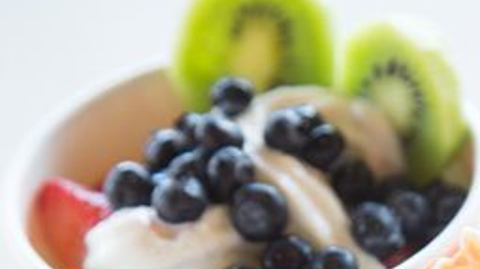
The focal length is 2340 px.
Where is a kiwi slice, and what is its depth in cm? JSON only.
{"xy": [409, 89], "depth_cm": 56.7}
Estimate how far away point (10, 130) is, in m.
0.657
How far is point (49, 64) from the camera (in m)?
0.682
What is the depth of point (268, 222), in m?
0.539
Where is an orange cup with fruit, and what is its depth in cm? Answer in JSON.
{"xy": [238, 200], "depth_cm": 54.2}
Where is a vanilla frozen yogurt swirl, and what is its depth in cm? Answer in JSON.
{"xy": [211, 237], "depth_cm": 54.4}
